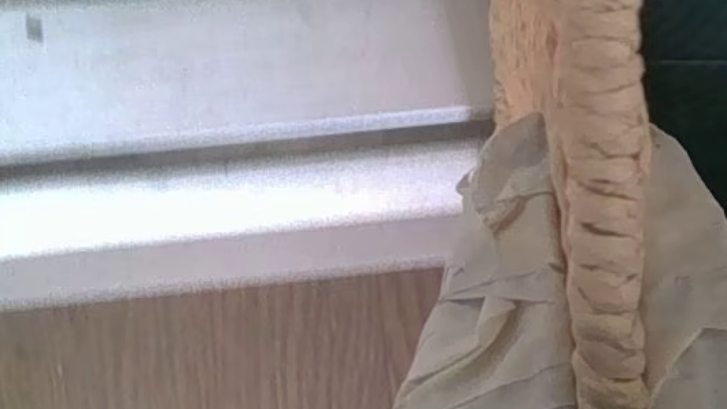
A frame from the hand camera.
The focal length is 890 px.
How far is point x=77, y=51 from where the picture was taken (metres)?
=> Maybe 0.193 metres.
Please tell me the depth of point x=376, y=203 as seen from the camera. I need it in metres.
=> That's 0.199 metres.
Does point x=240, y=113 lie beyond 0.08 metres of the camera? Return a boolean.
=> true
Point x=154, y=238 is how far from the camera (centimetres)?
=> The depth is 20.5 centimetres.
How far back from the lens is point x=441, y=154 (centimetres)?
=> 19.4 centimetres.
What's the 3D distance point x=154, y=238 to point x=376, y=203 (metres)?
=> I'd say 0.049 metres.
